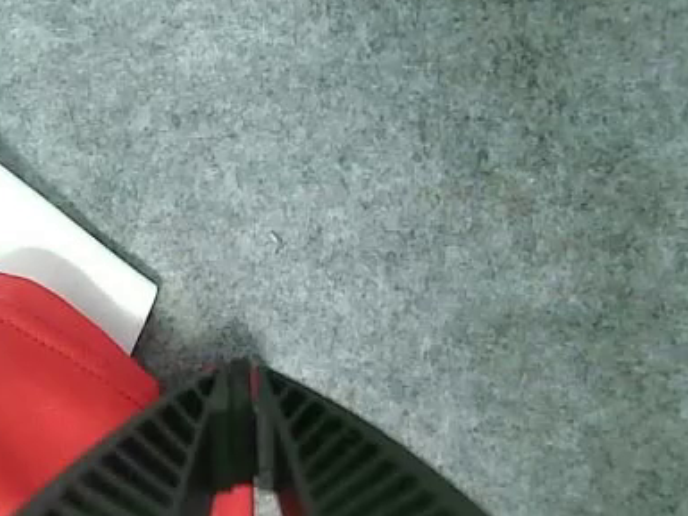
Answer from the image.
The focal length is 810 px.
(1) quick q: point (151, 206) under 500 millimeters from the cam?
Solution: yes
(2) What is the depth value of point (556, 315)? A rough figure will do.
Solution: approx. 253 millimeters
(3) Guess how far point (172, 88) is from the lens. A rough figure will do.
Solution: approx. 241 millimeters
